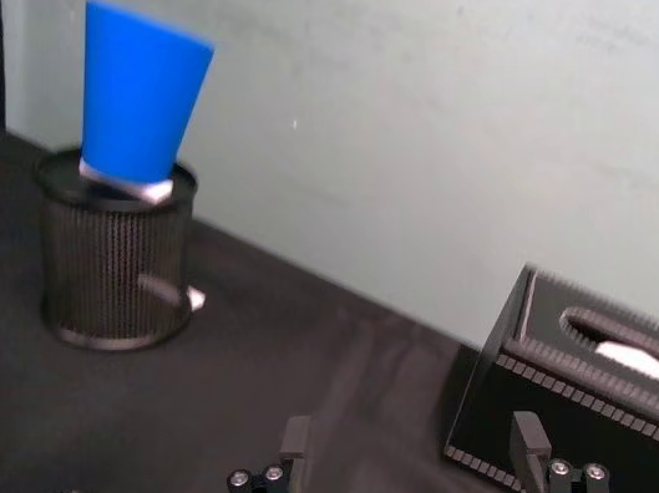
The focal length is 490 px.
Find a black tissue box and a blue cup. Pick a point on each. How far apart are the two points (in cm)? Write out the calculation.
Black tissue box: pixel (625, 394), depth ≈ 25.1 cm
Blue cup: pixel (141, 89), depth ≈ 24.0 cm
Gap across the image ≈ 28.9 cm
Depth gap = 25.1 − 24.0 = 1.1 cm
Distance = √(gap across the image² + depth gap²) = √(28.9² + 1.1²) = 28.9 cm
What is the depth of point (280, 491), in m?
0.14
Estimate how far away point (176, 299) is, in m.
0.31
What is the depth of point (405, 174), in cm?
70.1
